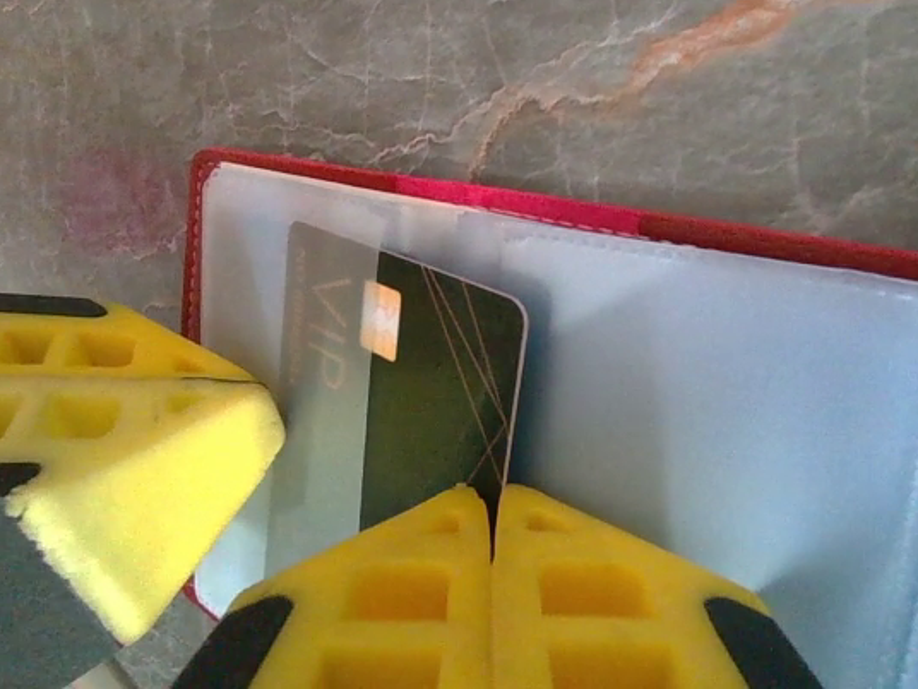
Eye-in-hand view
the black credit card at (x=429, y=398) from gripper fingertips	20 millimeters
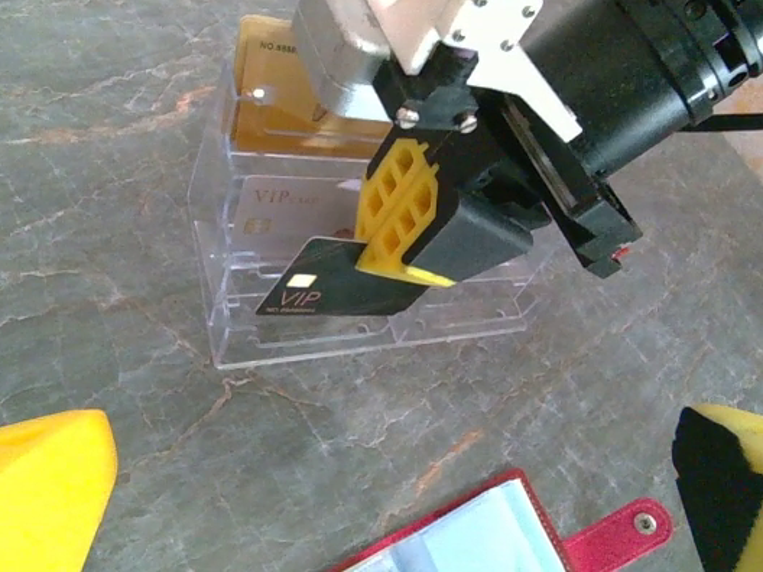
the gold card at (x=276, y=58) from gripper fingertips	192 millimeters
